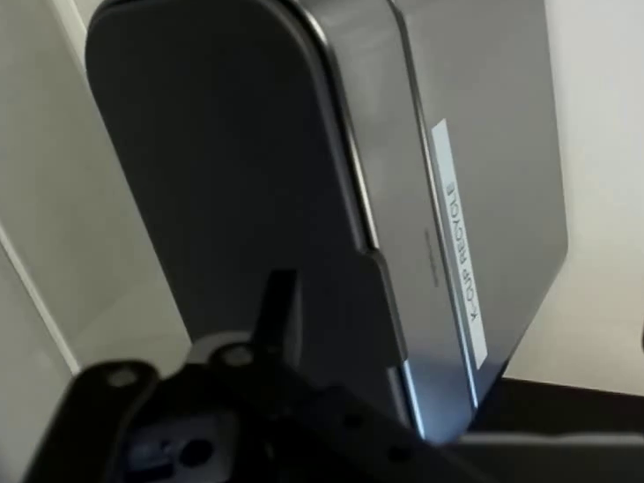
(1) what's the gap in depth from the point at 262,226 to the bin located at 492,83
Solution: About 5.2 cm
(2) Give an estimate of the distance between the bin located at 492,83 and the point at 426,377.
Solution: About 13.9 cm
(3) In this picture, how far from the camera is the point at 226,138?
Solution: About 23.2 cm
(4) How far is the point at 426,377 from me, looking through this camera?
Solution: About 25.6 cm
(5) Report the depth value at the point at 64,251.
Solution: About 42.7 cm
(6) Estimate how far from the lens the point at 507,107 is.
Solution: About 31.3 cm
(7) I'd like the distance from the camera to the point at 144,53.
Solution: About 23.5 cm
